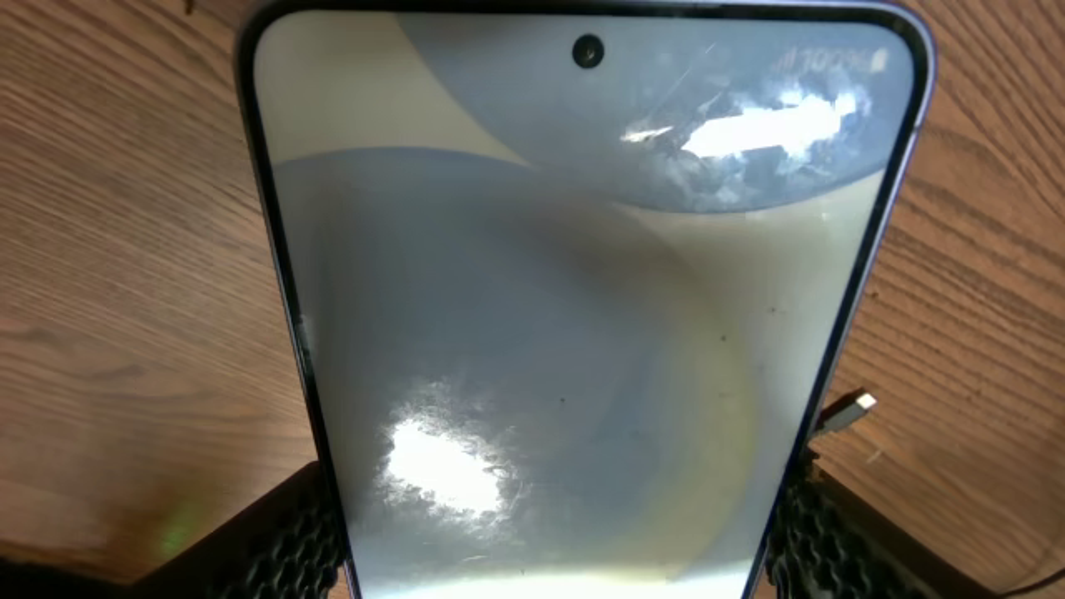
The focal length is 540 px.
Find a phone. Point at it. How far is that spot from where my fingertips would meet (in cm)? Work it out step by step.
Where the fingertips would meet: at (529, 492), depth ≈ 9.5 cm
Phone: at (578, 182), depth ≈ 6.3 cm
Ahead = object depth - fingertip depth = 6.3 - 9.5 = -3.2 cm
Right of the fingertips ≈ 0.6 cm
Down from the fingertips ≈ -4.7 cm
Straight-line distance = sqrt(ahead^2 + right^2 + down^2) = sqrt((-3.2)^2 + 0.6^2 + (-4.7)^2) = 5.7 cm
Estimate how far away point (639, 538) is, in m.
0.09
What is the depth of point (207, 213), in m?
0.20
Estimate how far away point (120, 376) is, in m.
0.25
